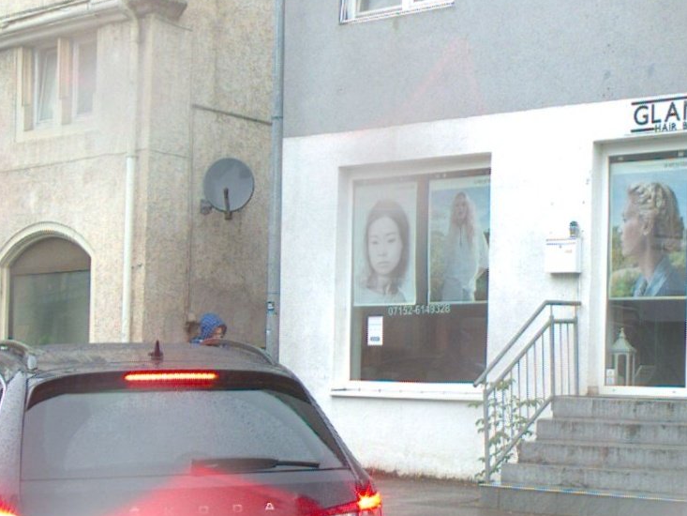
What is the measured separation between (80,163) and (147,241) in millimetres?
1757

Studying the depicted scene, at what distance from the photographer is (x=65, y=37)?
20.9 m

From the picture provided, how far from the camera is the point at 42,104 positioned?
21546mm

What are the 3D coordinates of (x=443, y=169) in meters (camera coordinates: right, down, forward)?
(1.07, -0.90, 16.16)

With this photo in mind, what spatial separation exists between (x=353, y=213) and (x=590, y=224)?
327cm

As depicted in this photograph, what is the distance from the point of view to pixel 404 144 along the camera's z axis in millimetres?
16393

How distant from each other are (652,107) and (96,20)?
8.63 m

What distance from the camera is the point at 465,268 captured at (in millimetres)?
15979

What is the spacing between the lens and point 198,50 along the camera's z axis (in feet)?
66.1

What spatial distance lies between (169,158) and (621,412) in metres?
8.01

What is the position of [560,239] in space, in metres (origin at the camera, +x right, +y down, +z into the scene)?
(2.14, -0.17, 14.84)

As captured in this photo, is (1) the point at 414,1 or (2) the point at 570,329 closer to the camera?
(2) the point at 570,329

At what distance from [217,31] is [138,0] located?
141cm

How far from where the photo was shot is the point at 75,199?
2047cm

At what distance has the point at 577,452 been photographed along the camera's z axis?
13290mm

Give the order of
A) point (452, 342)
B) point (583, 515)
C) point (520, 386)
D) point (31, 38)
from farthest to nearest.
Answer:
point (31, 38) → point (452, 342) → point (520, 386) → point (583, 515)

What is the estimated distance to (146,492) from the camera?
17.6ft

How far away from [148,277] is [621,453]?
320 inches

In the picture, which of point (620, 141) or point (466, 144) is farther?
point (466, 144)

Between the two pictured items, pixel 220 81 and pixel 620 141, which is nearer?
pixel 620 141

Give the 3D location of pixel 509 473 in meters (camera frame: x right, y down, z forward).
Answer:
(1.48, 1.84, 13.44)

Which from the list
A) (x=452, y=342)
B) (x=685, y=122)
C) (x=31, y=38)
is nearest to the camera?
(x=685, y=122)

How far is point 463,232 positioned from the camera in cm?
1596
